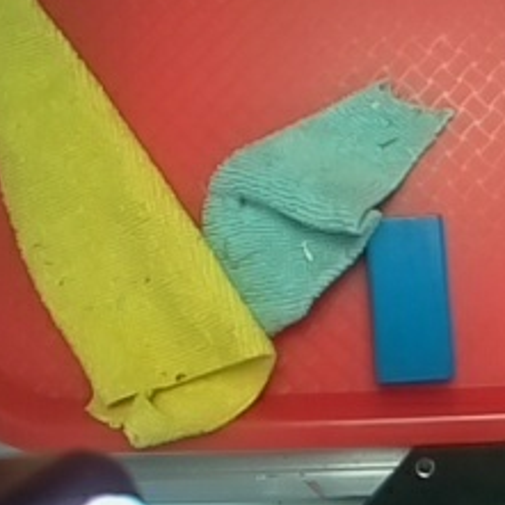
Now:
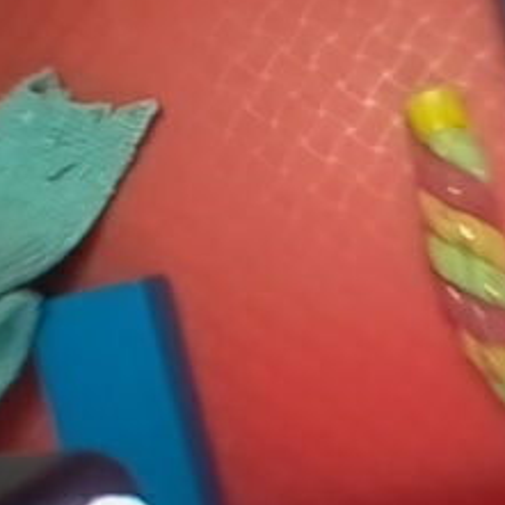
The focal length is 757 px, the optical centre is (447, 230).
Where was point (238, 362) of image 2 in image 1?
[479, 276]
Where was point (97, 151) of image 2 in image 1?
[412, 134]
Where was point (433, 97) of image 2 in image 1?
out of view
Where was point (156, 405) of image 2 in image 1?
[435, 292]
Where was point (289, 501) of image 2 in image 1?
[497, 365]
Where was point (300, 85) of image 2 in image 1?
out of view
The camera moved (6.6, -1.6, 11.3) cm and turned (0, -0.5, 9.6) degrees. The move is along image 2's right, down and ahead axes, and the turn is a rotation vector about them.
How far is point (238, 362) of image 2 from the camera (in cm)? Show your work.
Match in image 1: (479, 276)
Lens distortion: small
Corrected for the turn = (479, 276) rotated by (0, 0.5, -9.6) degrees = (493, 269)
Disparity in x = 493 − 238 = 255 px
Pixels from centre = 493 − 447 = 46 px
Depth = (focal length × move right − pixels from centre × move ahead) ÷ disparity = (757 × 6.6 − 46 × 11.3) ÷ 255 = (4996.2 − 519.8) ÷ 255 = 4476.4 ÷ 255 = 17.6 cm
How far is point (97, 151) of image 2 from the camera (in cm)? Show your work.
Match in image 1: (412, 134)
Lens distortion: too large to triangulate
Depth ≈ 17.7 cm
